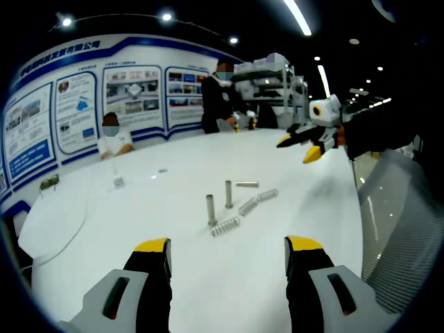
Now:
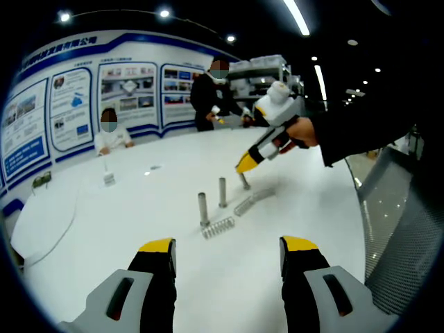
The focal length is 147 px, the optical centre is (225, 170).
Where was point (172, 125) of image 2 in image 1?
[177, 127]
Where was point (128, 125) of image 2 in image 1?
[134, 128]
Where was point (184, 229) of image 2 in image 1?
[192, 229]
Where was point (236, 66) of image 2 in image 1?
[240, 68]
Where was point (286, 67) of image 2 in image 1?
[289, 68]
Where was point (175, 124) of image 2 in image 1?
[181, 126]
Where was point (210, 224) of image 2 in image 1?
[217, 223]
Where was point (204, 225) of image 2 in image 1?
[211, 224]
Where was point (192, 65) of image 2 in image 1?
[196, 68]
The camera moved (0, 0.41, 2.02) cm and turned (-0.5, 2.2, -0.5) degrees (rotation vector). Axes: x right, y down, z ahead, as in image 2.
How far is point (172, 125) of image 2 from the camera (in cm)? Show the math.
In image 1: (177, 127)
Lens distortion: too large to triangulate
Depth by eye ≈ 225.3 cm
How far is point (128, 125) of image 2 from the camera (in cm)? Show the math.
In image 1: (134, 128)
Lens distortion: too large to triangulate
Depth by eye ≈ 168.2 cm
